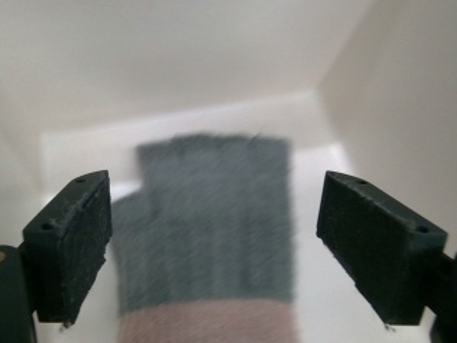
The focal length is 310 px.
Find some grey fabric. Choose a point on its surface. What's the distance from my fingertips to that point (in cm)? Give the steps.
Where the fingertips would meet: at (215, 192), depth ≈ 11.4 cm
Grey fabric: at (202, 246), depth ≈ 19.7 cm
Ahead = object depth − fingertip depth = 19.7 − 11.4 = 8.3 cm
Right of the fingertips ≈ -0.1 cm
Down from the fingertips ≈ 4.0 cm
Distance = √(ahead² + right² + down²) = √(8.3² + (-0.1)² + 4.0²) = 9.2 cm
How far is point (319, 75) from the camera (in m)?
0.214
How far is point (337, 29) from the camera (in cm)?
17.9
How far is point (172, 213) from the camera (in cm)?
20.4
